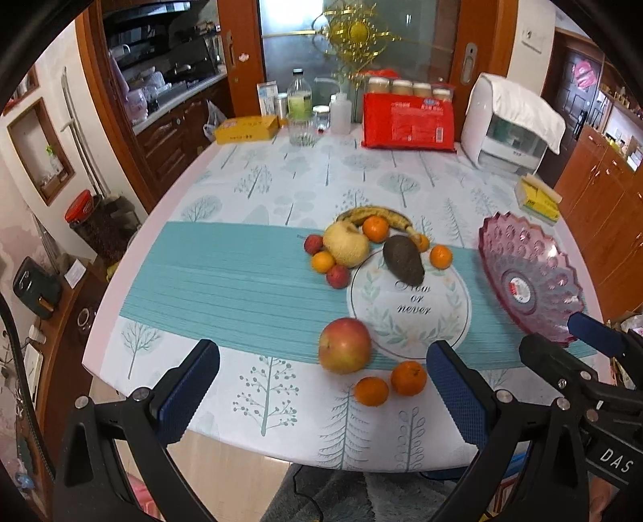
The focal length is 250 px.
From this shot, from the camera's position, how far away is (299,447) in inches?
9.48

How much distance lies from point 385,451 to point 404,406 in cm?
6.4

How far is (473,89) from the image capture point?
0.47m

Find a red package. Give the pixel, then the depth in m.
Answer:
(408, 121), 0.530 m

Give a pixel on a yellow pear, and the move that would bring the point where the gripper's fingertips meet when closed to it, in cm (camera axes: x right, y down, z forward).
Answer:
(346, 244), offset (3.6, -7.3, 20.8)

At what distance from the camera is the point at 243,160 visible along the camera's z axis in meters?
0.58

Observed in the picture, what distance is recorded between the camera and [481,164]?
22.12 inches

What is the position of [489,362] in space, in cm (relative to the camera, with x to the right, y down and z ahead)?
(25.3, 13.4, 28.7)

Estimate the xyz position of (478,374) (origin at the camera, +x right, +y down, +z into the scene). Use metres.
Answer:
(0.061, 0.039, 0.075)

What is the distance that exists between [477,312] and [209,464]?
1.08 m

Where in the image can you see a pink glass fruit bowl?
(531,277)

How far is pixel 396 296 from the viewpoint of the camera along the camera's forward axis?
1.166ft

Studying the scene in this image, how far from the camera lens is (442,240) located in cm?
41.7

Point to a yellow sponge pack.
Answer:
[539,199]

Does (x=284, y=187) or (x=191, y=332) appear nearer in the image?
(x=191, y=332)

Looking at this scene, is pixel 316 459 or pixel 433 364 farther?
pixel 316 459

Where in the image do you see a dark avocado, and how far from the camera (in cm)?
(403, 259), 33.6 cm

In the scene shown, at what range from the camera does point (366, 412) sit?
265 mm

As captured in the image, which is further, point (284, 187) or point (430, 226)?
point (284, 187)

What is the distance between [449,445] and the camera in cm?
22.9

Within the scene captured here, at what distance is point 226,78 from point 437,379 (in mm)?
2427

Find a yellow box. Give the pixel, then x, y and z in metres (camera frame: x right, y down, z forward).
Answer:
(246, 129), at (-0.214, -0.418, 0.611)

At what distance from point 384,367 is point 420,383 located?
0.06m
